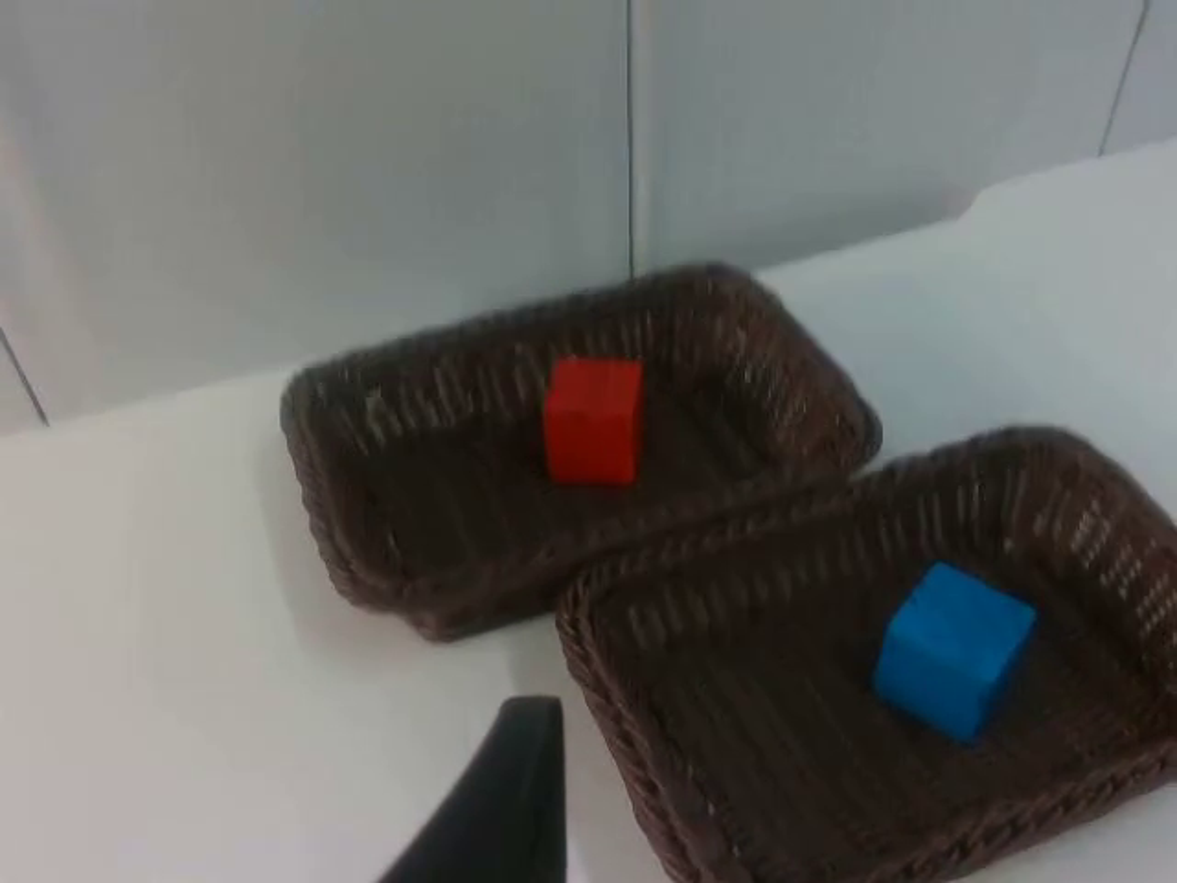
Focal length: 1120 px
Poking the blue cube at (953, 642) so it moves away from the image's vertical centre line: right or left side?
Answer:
left
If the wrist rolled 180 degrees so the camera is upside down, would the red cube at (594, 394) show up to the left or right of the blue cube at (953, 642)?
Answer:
right
